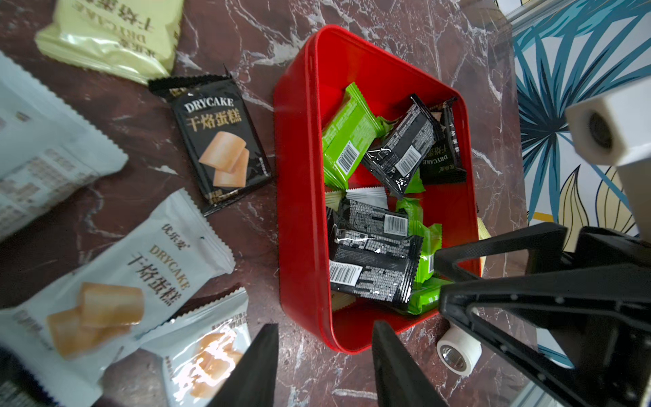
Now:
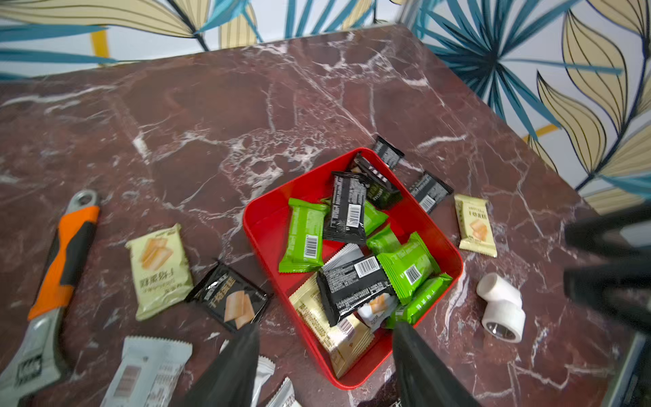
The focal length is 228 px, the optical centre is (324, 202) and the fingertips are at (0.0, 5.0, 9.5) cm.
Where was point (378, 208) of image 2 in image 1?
[422, 174]
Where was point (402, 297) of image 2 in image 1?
[416, 281]
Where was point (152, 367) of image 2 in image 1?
[32, 140]
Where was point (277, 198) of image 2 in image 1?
[338, 68]
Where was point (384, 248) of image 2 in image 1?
[413, 218]
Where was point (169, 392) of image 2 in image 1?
[46, 201]
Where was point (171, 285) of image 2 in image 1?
[136, 41]
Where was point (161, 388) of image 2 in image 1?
[34, 184]
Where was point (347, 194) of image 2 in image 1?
[415, 133]
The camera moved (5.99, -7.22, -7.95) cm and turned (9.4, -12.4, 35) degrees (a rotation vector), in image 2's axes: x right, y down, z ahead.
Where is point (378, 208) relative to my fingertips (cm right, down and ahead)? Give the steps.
In image 1: (422, 174)
Lens distortion: small
With the camera's turn undone = (422, 174) rotated by (-9.4, 12.4, -35) degrees = (453, 138)
Parallax in x = 453 - 378 = 75 px
Pixels from centre = 453 - 324 = 129 px
Depth = (focal length * move right - pixels from centre * move ahead) / parallax = (228 * 5.99 - 129 * (-7.95)) / 75 = (1365.72 - (-1025.55)) / 75 = 2391.27 / 75 = 31.9 cm
Right of the camera = (x - centre x) * depth / focal length = (378 - 324) * 31.9 / 228 = 7.6 cm
Down from the camera = (y - centre y) * depth / focal length = (208 - 202) * 31.9 / 228 = 0.8 cm
Offset = (right, down, depth) - fingertips = (7.6, 0.8, 31.9) - (0.0, 5.0, 9.5) = (7.6, -4.2, 22.4) cm
Between the fingers? no
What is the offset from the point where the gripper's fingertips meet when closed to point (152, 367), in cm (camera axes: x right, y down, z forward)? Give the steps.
In image 1: (32, 140)
Lens distortion: small, but non-square pixels can throw off triangulation
Depth by eye ≈ 19.5 cm
Right of the camera ≈ -14.7 cm
Down from the camera ≈ 13.2 cm
Offset = (right, down, depth) - fingertips = (-14.7, 13.2, 19.5) - (0.0, 5.0, 9.5) = (-14.7, 8.2, 10.0) cm
Between the fingers? no
